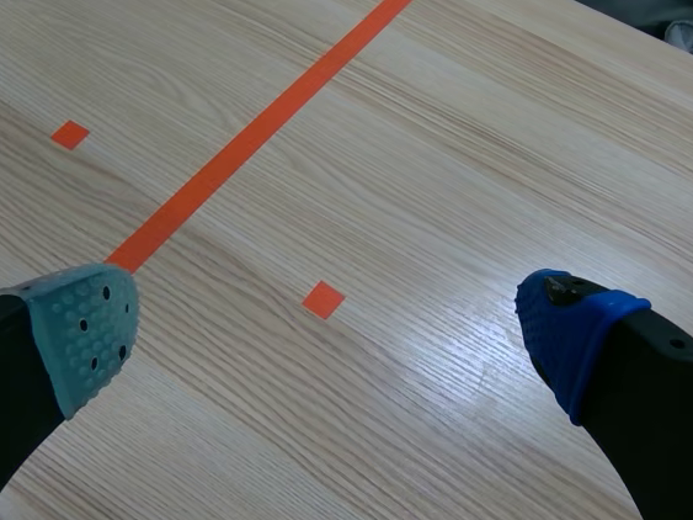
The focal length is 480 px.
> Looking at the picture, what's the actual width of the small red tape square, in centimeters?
2 cm.
